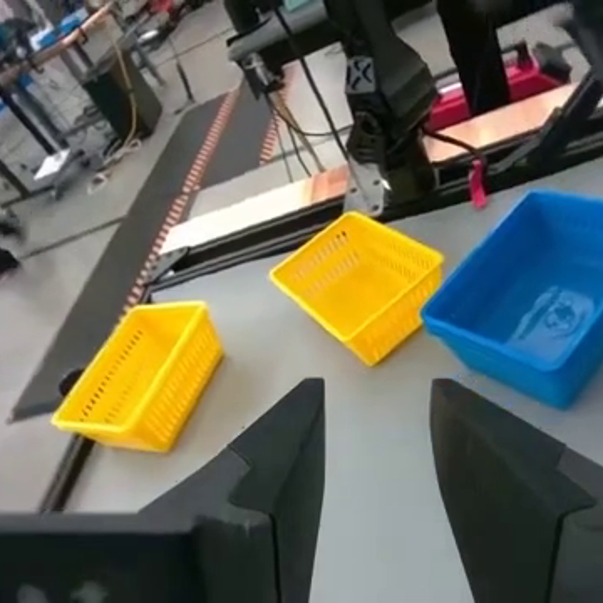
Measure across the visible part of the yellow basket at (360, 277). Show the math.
Physical span ≈ 12.1 cm
Opposite edges: (322, 325), (401, 234)
Apparent span = √((401 - 322)² + (325 - 234)²) = 121 px
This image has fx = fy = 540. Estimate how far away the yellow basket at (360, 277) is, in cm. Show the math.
Distance from the camera = focal length × physical span / apparent span = 540 × 12.1 / 121 = 54.0 cm
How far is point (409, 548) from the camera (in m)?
0.354
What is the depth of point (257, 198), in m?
0.787
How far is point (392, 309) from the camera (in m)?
0.449
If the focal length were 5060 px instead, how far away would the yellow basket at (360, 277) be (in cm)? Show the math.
Distance from the camera = focal length × physical span / apparent span = 5060 × 12.1 / 121 = 506.0 cm
